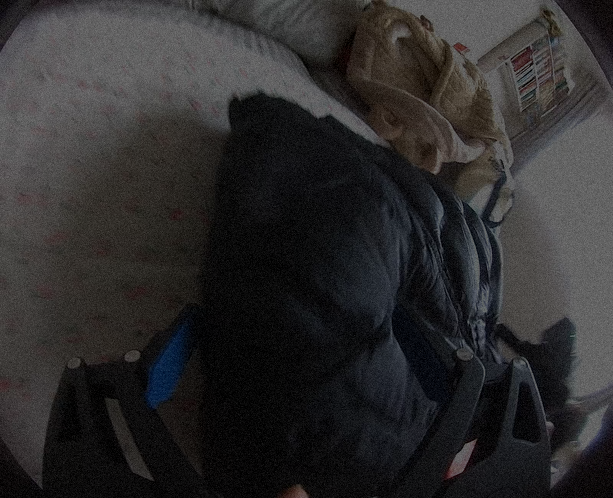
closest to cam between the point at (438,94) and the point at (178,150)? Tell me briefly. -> Looks like the point at (178,150).
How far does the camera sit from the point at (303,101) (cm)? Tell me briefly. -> Approximately 36.9 centimeters.
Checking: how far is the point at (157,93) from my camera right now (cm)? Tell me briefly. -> 20.3 centimeters or so.
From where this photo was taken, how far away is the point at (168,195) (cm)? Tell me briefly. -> Looks like 17.2 centimeters.
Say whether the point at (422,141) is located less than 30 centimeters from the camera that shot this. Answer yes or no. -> no
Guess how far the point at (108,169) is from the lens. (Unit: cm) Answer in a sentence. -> I'd estimate 14.0 centimeters.
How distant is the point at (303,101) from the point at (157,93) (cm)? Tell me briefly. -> Somewhere around 25.6 centimeters.
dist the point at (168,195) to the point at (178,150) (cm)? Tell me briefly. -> ~5.6 centimeters
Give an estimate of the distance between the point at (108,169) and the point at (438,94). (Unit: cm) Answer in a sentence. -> That's roughly 80.5 centimeters.
